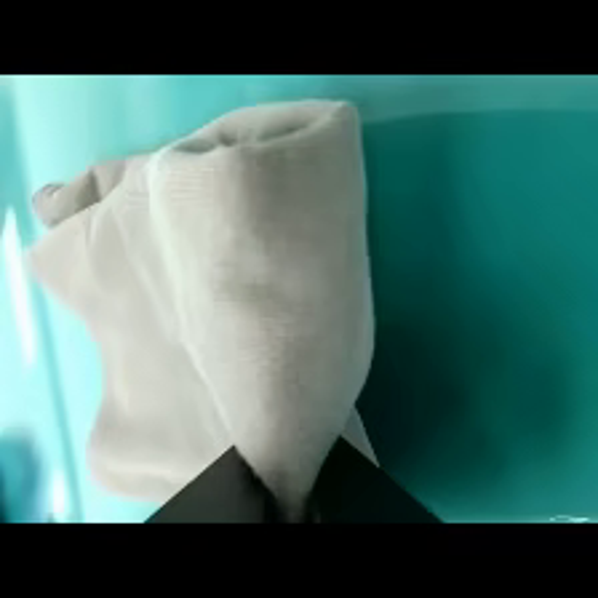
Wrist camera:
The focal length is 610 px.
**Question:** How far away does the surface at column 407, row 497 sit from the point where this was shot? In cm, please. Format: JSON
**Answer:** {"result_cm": 11.3}

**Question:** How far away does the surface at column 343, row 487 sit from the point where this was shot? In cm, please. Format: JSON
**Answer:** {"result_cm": 11.8}

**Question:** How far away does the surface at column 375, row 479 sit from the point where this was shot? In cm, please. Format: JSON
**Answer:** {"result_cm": 12.0}

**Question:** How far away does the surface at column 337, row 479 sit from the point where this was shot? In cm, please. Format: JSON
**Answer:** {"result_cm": 12.2}

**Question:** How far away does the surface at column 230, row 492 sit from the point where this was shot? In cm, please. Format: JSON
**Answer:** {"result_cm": 11.7}

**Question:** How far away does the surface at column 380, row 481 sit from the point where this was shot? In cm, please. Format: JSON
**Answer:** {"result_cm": 11.9}

